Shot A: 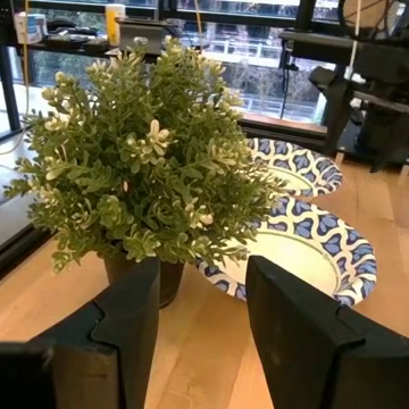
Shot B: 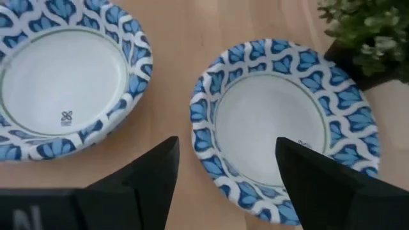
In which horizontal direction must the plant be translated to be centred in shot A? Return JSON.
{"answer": "right"}

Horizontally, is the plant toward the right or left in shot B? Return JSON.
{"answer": "right"}

